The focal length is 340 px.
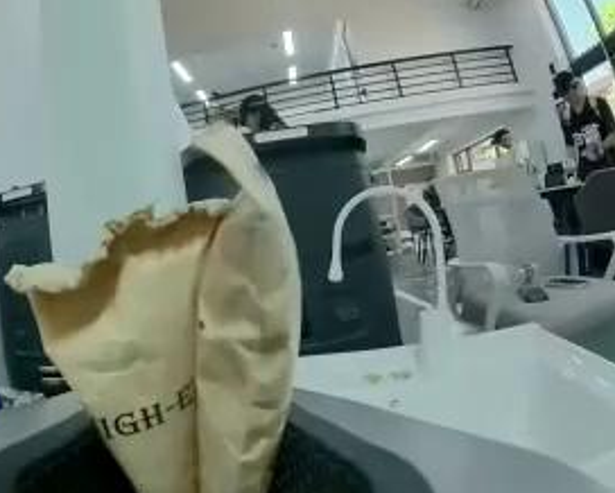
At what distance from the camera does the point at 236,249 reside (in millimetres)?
71

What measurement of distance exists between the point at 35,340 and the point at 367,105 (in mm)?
5371

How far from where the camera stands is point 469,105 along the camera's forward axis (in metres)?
5.31

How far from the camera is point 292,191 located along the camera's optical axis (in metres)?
0.86

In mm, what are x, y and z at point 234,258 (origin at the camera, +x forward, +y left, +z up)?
(71, 15, -3)

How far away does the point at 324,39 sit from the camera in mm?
5421

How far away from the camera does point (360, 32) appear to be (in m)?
5.31

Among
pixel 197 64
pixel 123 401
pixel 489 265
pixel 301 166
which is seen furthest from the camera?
pixel 197 64

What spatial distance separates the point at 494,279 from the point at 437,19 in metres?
6.13

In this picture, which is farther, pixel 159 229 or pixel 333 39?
pixel 333 39

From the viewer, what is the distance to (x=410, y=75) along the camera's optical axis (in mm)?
5469

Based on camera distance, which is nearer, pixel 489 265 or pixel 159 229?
pixel 159 229

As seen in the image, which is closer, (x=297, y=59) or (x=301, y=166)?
(x=301, y=166)

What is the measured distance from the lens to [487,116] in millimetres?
5442

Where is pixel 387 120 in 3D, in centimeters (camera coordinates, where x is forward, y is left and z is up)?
(528.0, -130.6, 190.0)

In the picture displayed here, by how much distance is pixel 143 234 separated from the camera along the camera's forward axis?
0.226 feet

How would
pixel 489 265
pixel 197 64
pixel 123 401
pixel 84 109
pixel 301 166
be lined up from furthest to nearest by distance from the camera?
pixel 197 64 > pixel 489 265 > pixel 301 166 > pixel 84 109 > pixel 123 401

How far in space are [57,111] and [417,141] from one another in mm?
6146

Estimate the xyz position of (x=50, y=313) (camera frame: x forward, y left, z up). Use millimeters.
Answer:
(61, 55, -17)

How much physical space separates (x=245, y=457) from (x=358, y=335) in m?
0.88

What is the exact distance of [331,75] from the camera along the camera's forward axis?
18.029 ft

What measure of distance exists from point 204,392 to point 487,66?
6.92 metres

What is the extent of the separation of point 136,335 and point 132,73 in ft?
2.06
